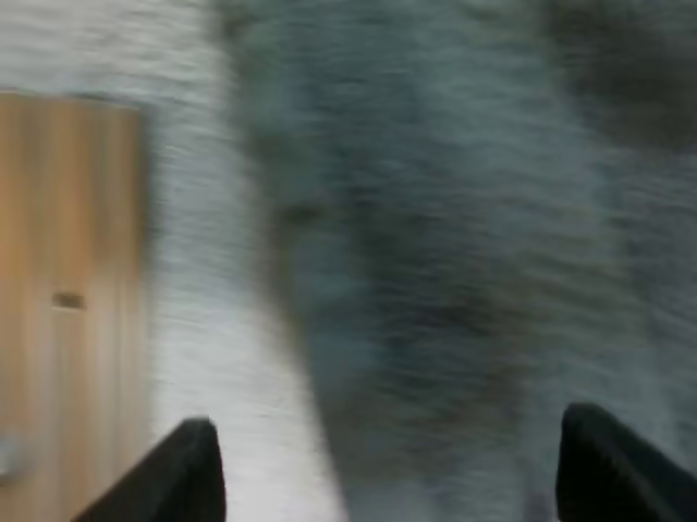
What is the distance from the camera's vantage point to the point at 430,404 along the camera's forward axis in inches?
8.34

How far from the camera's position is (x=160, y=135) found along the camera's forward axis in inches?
7.63

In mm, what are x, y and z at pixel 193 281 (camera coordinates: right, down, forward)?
(-52, 3, 205)

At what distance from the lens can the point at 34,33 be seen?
18.9cm

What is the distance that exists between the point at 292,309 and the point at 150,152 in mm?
62

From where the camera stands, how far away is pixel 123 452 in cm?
21.3

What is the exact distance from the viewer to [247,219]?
0.652 feet

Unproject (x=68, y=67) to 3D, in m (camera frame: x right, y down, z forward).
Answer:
(-0.084, -0.058, 0.191)

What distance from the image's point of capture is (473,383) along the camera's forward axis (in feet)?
0.686

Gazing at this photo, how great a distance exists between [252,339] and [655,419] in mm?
129

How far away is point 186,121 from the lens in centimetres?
19.3

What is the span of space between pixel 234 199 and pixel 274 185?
1.3cm

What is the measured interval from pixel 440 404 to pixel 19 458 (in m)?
0.137

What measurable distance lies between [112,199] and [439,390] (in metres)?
0.115

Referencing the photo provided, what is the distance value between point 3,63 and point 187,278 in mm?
80

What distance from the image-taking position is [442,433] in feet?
0.705

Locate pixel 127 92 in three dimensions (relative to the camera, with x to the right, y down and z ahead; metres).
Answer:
(-0.067, -0.051, 0.191)

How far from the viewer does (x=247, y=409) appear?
8.42 inches
